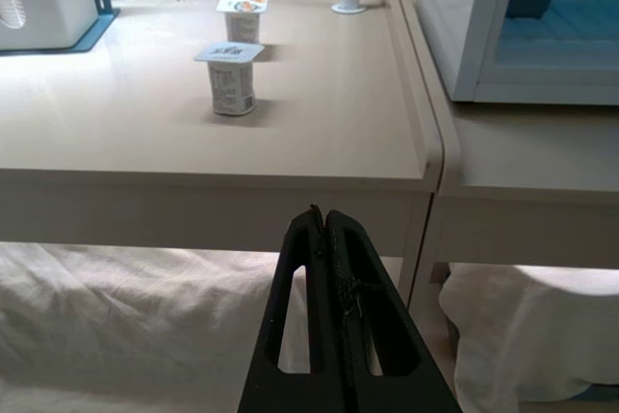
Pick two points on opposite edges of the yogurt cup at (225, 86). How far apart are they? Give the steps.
Real size ≈ 7.4 cm
Edges: (224, 114), (229, 42)
Apparent size = √((229 - 224)² + (114 - 42)²) = 72 px
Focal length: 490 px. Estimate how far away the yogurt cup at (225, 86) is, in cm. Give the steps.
Depth = focal length × real size / apparent size = 490 × 7.4 / 72 = 50.4 cm
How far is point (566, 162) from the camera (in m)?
0.442
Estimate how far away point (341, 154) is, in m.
0.462
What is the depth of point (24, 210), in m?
0.496
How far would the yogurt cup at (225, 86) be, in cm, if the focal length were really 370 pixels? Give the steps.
Depth = focal length × real size / apparent size = 370 × 7.4 / 72 = 38.0 cm
